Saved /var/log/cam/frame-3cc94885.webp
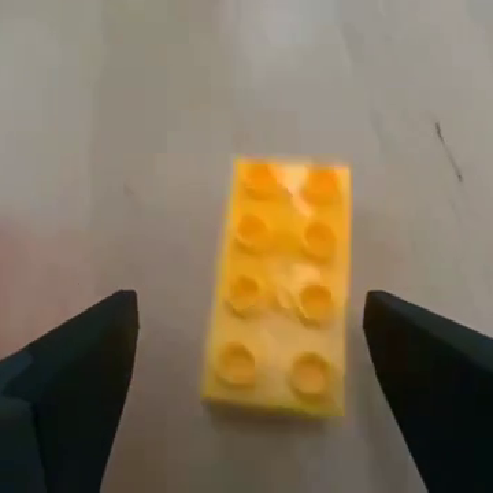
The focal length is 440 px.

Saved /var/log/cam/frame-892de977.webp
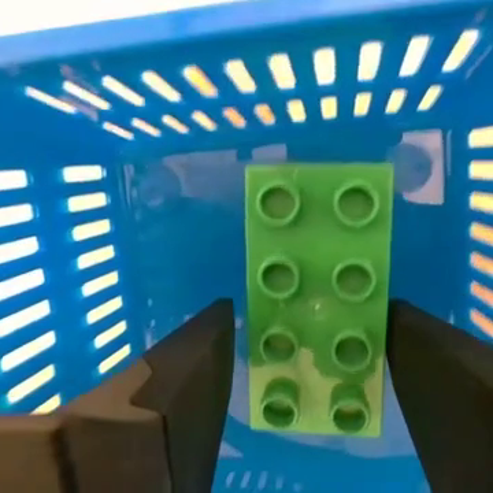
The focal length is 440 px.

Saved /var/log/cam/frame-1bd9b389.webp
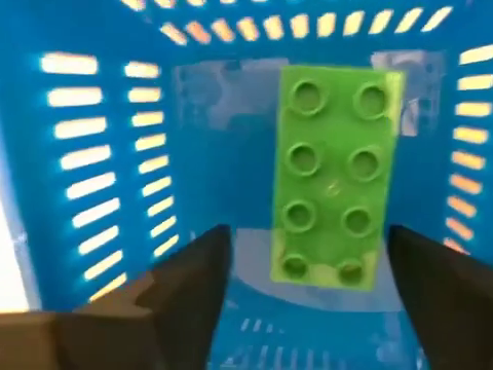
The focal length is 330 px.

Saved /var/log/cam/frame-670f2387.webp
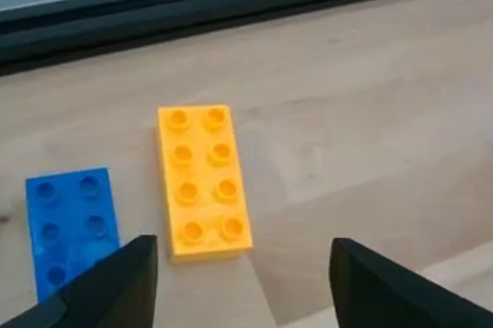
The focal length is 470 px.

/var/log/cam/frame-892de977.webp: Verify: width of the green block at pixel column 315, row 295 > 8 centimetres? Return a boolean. false
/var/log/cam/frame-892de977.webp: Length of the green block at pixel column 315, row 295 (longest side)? 6.5 centimetres
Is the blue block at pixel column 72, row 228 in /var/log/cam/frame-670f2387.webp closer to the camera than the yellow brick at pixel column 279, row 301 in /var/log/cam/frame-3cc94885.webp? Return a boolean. false
